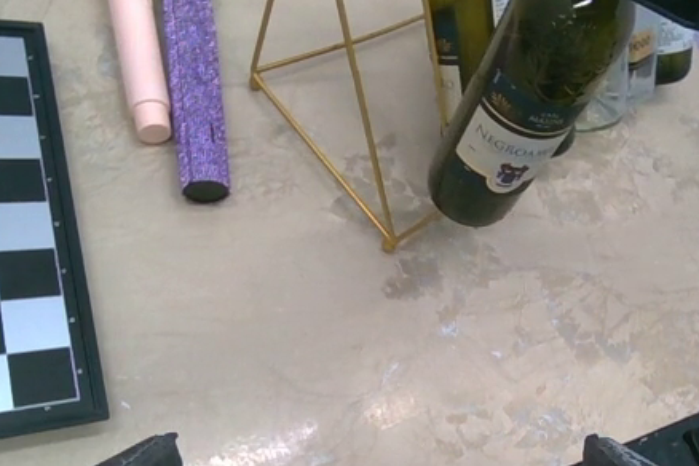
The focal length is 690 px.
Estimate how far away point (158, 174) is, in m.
0.525
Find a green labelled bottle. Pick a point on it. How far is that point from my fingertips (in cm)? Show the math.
Where the fingertips would meet: pixel (380, 444), depth ≈ 14.8 cm
Green labelled bottle: pixel (559, 42), depth ≈ 38.0 cm
Forward = object depth - fingertip depth = 38.0 - 14.8 = 23.2 cm
Right of the fingertips ≈ 8.7 cm
Down from the fingertips ≈ -18.5 cm
Total distance = sqrt(forward^2 + right^2 + down^2) = sqrt(23.2^2 + 8.7^2 + (-18.5)^2) = 30.9 cm
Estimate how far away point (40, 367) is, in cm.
41.7
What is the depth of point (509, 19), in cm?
39.8
